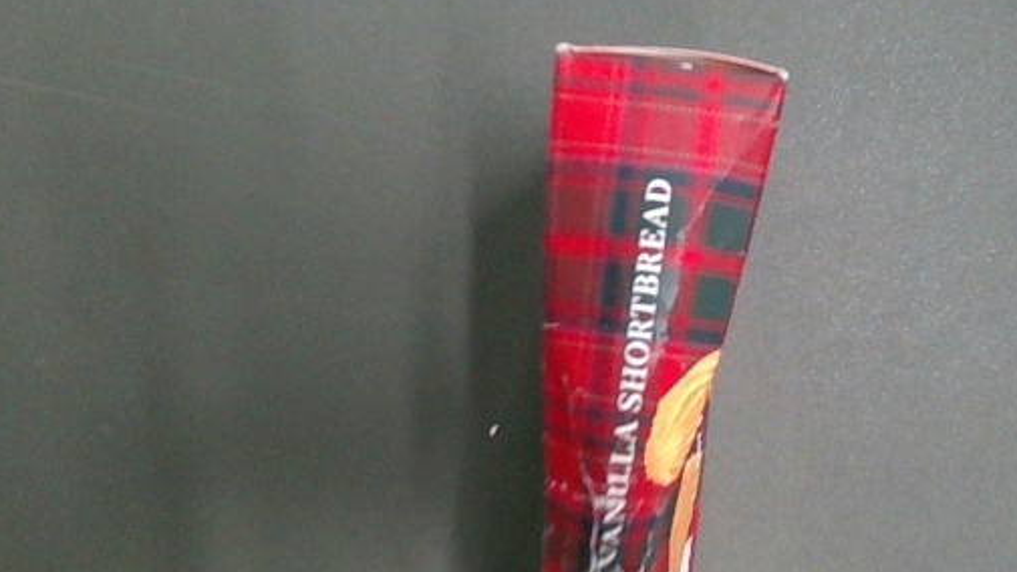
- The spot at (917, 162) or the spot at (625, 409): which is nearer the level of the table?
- The spot at (917, 162).
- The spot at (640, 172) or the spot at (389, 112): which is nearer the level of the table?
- The spot at (389, 112).
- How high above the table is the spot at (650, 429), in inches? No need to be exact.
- 4 in.
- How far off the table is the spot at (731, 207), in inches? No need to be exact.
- 4 in.
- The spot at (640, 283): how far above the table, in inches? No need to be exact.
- 4 in.
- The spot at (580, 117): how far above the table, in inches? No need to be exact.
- 4 in.
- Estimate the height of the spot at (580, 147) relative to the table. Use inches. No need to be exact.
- 4 in.
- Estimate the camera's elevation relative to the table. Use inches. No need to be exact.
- 10 in.
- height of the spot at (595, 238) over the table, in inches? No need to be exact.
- 4 in.
